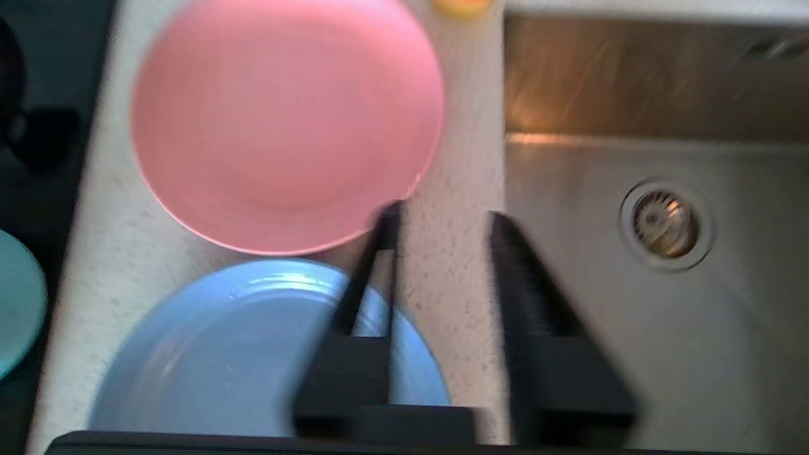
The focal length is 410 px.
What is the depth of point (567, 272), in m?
0.477
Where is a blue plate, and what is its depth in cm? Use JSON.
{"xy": [206, 370], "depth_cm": 24.4}
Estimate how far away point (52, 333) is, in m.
0.251
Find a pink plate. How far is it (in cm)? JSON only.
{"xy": [287, 109], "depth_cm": 28.4}
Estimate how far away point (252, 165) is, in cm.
27.1
